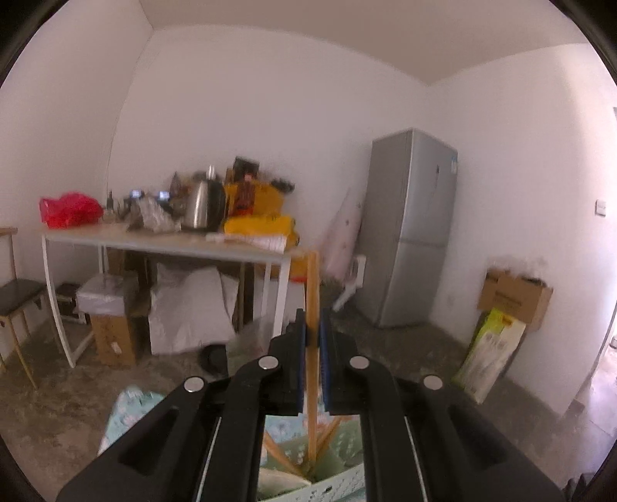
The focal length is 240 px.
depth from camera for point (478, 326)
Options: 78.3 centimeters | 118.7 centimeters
118.7 centimeters
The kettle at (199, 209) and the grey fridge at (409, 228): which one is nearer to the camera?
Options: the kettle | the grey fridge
the kettle
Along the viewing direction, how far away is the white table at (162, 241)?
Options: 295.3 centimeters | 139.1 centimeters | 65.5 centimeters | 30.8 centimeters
65.5 centimeters
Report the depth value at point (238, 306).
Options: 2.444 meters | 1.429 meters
1.429 meters
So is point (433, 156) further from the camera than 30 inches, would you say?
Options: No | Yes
Yes
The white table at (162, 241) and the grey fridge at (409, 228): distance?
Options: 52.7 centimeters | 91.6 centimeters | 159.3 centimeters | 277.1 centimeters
159.3 centimeters
